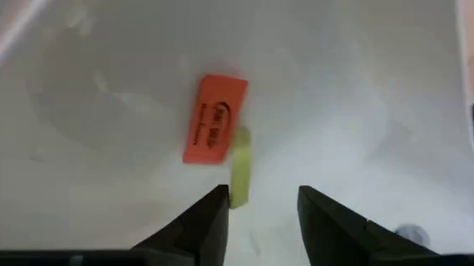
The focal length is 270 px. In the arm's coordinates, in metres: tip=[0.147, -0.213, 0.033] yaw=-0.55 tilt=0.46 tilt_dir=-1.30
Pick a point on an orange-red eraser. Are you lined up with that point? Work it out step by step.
Orange-red eraser: at (215, 119)
Spot straight below the gripper: (236, 144)
Gap right in the picture ≈ -0.010 m
Gap up in the picture ≈ 0.017 m
Picture right, in the arm's axes = (cos(yaw), sin(yaw)) = (cos(-0.55), sin(-0.55)) = (0.853, -0.523)
Picture up, in the arm's axes = (-sin(yaw), cos(yaw)) = (0.523, 0.853)
Move = gap right * picture right + gap up * picture up = -0.010 * (0.853, -0.523) + 0.017 * (0.523, 0.853) = (0.000, 0.020) m
Target = tip + move = (0.147, -0.213) + (0.000, 0.020) = (0.147, -0.193) m
Length of the move = sqrt(0.000^2 + 0.020^2) = 0.02000 m
Lined up (within 0.02 m)? 0.02000 >= 0.02, so no
